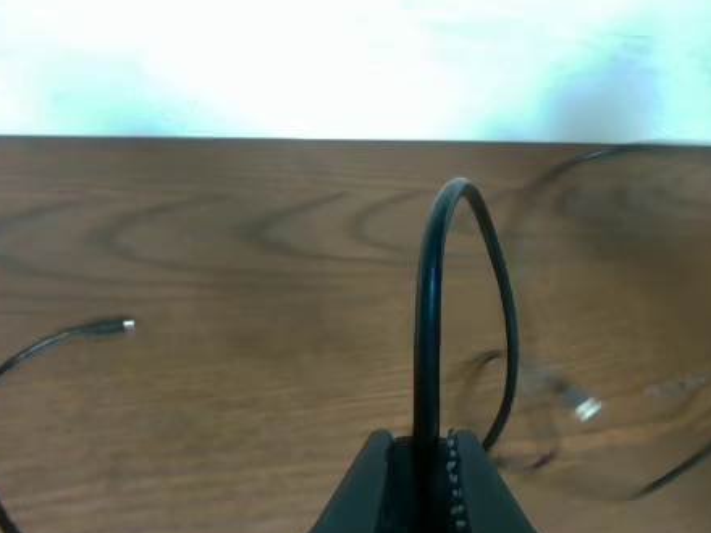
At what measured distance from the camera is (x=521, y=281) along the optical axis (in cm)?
50.7

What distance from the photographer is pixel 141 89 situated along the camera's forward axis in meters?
0.445

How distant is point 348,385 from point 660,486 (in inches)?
11.69

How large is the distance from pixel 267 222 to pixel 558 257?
0.297 meters

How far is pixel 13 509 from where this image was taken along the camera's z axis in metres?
0.345

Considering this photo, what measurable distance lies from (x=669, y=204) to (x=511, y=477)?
41.6 centimetres

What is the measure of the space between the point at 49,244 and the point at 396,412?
29.6 cm

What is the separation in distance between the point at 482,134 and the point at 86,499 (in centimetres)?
48.5

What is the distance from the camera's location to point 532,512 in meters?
0.404

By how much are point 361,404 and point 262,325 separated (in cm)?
10.1

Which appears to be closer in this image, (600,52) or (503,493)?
(503,493)

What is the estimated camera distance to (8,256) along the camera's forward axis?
1.373 ft

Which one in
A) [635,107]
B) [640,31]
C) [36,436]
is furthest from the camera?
[635,107]

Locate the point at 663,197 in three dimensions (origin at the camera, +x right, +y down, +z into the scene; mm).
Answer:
(387, -87, 617)

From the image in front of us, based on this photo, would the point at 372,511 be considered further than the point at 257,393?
No

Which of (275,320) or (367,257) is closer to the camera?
(275,320)

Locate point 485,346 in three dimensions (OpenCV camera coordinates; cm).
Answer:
(11.8, 7.3, 46.5)

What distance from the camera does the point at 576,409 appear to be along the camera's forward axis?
0.455m

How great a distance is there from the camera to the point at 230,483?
1.227 ft

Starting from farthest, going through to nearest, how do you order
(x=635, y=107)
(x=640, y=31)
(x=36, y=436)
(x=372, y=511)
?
1. (x=635, y=107)
2. (x=640, y=31)
3. (x=36, y=436)
4. (x=372, y=511)

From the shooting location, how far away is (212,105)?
47.2 cm

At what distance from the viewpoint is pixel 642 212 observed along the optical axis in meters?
0.594

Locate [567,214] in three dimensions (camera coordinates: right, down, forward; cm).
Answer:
(23.8, -5.9, 56.5)
